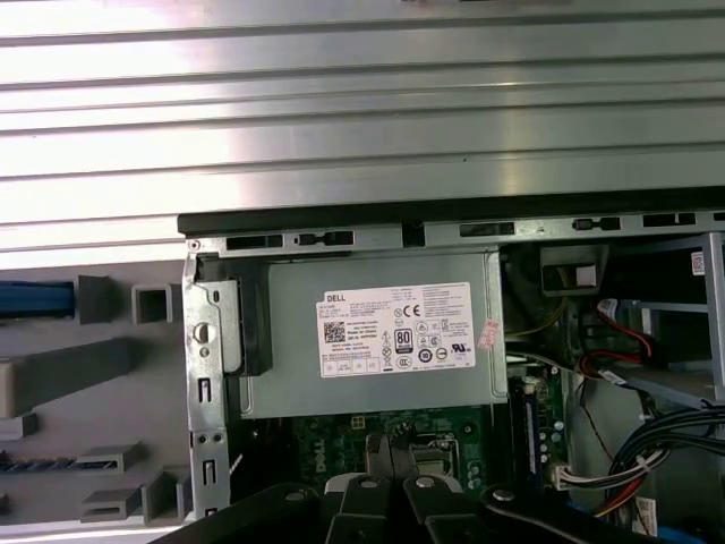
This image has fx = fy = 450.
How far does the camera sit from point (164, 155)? 381 millimetres
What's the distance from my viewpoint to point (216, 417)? 208 millimetres
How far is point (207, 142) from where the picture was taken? 382 millimetres
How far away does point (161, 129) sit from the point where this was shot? 382 millimetres
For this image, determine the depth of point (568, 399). 367 millimetres
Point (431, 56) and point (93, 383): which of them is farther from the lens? point (431, 56)
